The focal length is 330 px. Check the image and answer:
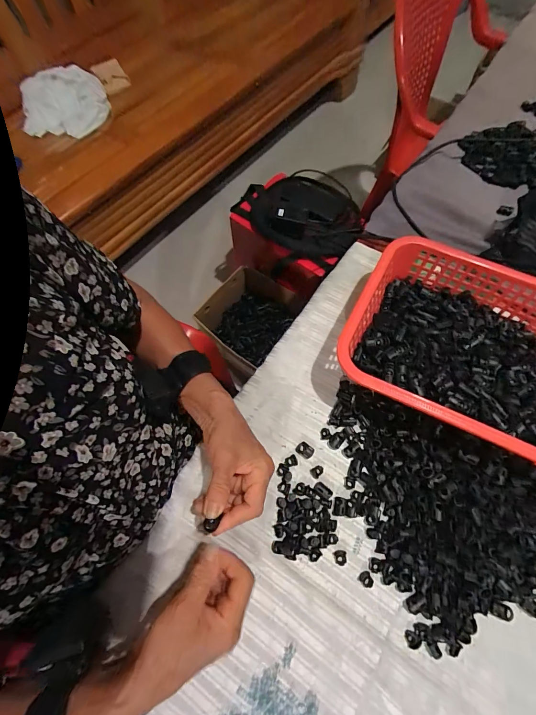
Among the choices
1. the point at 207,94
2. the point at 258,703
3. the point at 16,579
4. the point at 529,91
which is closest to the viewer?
the point at 16,579

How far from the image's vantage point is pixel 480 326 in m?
0.411

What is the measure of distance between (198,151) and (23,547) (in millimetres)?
987

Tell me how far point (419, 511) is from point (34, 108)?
1.295m

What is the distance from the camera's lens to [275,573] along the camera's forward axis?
346 millimetres

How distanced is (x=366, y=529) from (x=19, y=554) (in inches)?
12.59

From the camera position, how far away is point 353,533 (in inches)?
14.32

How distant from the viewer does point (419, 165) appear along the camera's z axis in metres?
0.572

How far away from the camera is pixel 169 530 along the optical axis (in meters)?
0.357

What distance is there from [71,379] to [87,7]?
4.453ft

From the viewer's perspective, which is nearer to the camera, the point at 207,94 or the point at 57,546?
the point at 57,546

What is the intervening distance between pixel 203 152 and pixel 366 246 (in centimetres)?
68.1

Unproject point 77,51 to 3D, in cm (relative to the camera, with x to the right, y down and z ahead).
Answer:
(-59.3, -95.0, 101.3)

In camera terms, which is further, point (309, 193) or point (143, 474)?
point (309, 193)

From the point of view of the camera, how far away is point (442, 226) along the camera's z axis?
0.523m

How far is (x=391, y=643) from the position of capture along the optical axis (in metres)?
0.324

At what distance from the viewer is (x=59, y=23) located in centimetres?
97.7

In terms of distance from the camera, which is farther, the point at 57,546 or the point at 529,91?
the point at 529,91

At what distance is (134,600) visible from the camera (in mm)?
336

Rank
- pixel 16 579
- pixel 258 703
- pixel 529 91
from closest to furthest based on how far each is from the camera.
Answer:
1. pixel 16 579
2. pixel 258 703
3. pixel 529 91

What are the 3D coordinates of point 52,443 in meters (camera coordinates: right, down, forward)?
(-0.149, 0.059, 0.225)

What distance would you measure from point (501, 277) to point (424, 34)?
2.344ft

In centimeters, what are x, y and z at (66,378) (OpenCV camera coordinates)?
(-14.6, 1.5, 23.6)
